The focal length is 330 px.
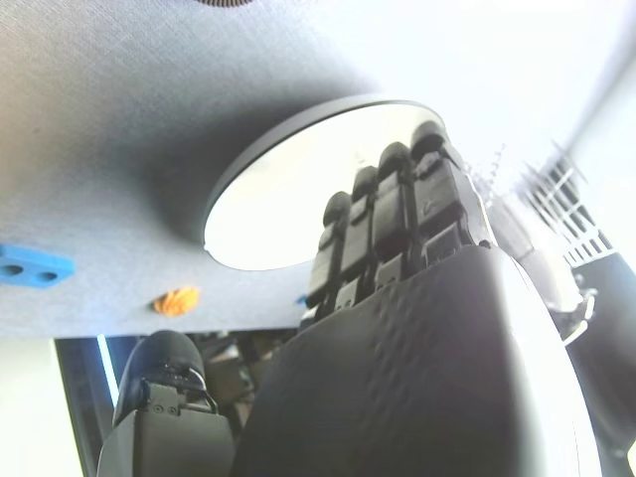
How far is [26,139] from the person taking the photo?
12.9 centimetres

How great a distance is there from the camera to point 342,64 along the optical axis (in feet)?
0.58

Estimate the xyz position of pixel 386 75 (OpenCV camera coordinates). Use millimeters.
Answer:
(28, -110, 201)

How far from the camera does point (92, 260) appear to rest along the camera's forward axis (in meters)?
0.22

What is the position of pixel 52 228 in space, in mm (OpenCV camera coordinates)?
(-157, -14, 175)

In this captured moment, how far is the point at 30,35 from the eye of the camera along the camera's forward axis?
10.1 cm

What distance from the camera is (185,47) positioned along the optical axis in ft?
0.43

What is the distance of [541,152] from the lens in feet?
1.55

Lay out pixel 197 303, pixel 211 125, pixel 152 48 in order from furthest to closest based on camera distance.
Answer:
pixel 197 303 > pixel 211 125 > pixel 152 48

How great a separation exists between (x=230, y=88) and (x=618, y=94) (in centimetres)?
45.8

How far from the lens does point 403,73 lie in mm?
207

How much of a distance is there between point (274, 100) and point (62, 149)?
101mm

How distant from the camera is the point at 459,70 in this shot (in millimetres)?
232

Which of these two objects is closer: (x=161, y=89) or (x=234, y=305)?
(x=161, y=89)

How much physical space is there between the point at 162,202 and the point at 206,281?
0.15 meters

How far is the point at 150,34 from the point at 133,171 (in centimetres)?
7.4

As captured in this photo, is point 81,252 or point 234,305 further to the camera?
point 234,305

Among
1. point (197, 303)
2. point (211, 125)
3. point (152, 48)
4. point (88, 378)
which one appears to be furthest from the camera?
point (88, 378)

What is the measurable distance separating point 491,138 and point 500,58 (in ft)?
0.41

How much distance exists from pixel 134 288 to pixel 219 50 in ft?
0.72

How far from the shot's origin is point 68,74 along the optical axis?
0.12 m

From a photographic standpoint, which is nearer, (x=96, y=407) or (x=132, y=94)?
(x=132, y=94)

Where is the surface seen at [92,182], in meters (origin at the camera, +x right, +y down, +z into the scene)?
(-0.125, -0.036, 0.164)
